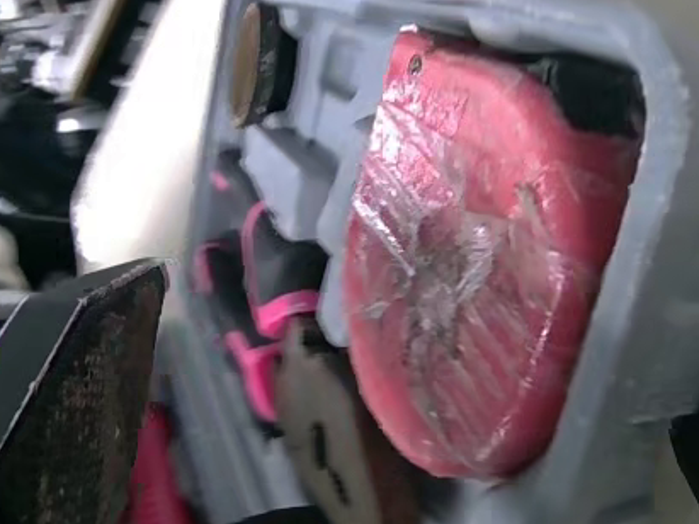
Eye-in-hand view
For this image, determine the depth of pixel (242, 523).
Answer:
12.4 centimetres
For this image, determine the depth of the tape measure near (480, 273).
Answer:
8.5 centimetres
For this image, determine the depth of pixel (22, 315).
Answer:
7.1 centimetres
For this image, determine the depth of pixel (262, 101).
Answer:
18.9 centimetres
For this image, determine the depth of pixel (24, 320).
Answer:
7.0 centimetres
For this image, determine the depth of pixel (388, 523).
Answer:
10.0 centimetres
